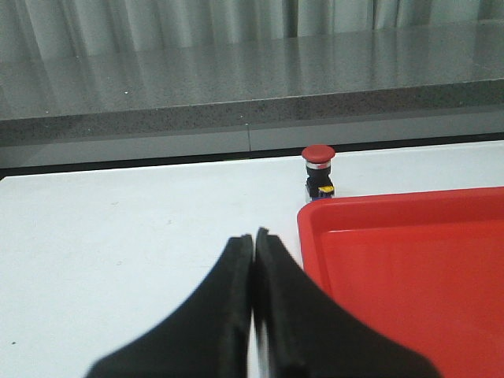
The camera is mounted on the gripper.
Input: aim check on the red button seen at (317, 153), tolerance 5 centimetres
Write 1 for yes and 0 for no.
Output: 0
Input: how far do the fingers have to go forward to get to the red tray seen at (412, 261)
Report lengths in centimetres. No need to be exact.
Output: 22
Input: teleop check: sideways distance from claw to the red tray seen at (412, 261)? Report lengths in centimetres. No need to be exact.
Output: right 16
Input: From the tips of the fingers, how far forward along the approach axis is the red button seen at (317, 153)? Report lengths in centimetres. No need to be exact.
Output: 33
